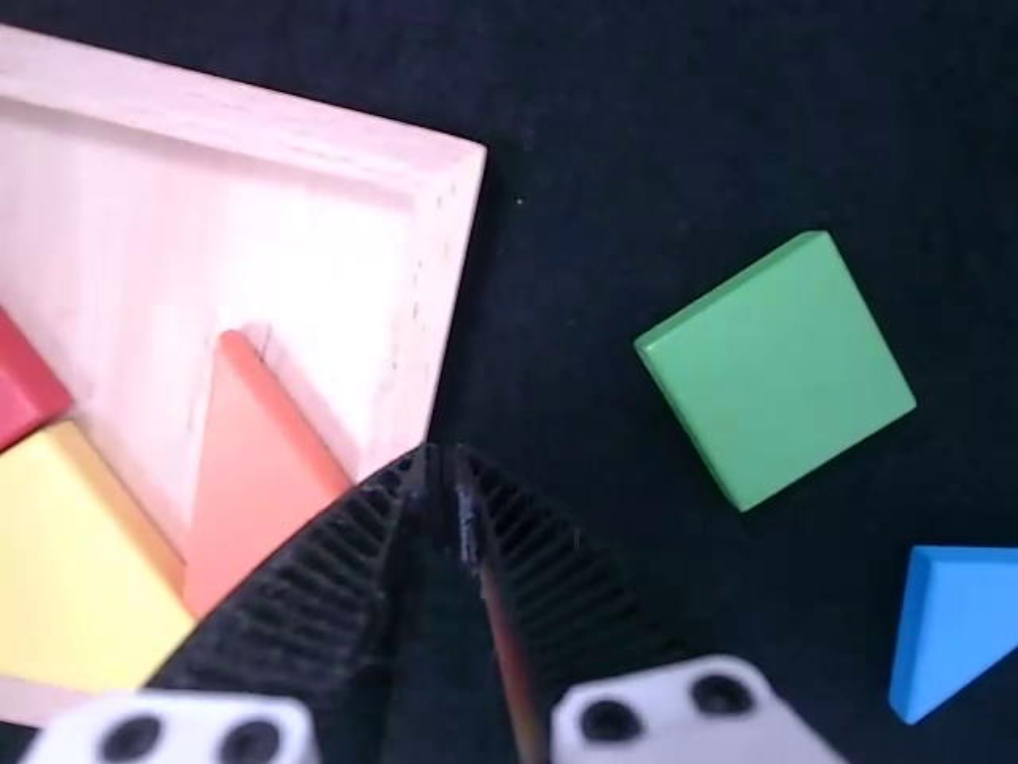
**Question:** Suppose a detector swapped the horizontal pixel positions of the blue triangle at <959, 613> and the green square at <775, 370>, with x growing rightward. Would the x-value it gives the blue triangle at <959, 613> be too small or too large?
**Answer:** Too small

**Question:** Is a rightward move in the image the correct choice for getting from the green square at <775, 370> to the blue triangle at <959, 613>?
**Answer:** Yes

